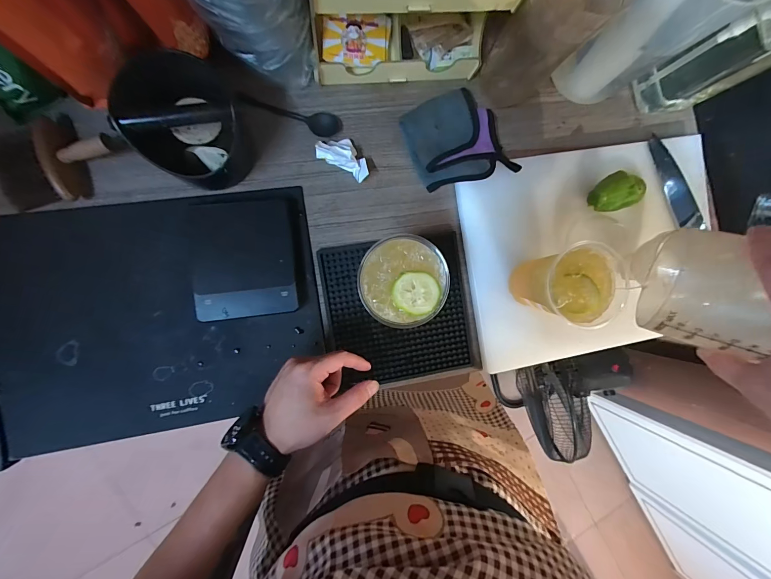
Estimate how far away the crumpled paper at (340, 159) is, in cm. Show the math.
Opposite edges: (316, 142), (369, 173)
Real size ≈ 8.1 cm
Size in pixels = √((369 - 316)² + (173 - 142)²) = 61 px
Focal length ≈ 330 px
Distance = focal length · real size / size in pixels = 330 · 8.1 / 61 = 43.8 cm
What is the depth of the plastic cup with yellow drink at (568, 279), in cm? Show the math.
Opposite edges: (508, 284), (628, 284)
Real size ≈ 15.4 cm
Size in pixels = 628 - 508 = 120 px
Distance = focal length · real size / size in pixels = 330 · 15.4 / 120 = 42.4 cm
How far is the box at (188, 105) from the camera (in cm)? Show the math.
Opposite edges: (110, 119), (242, 120)
Real size ≈ 15.4 cm
Size in pixels = √((242 - 110)² + (120 - 119)²) = 132 px
Distance = focal length · real size / size in pixels = 330 · 15.4 / 132 = 38.5 cm
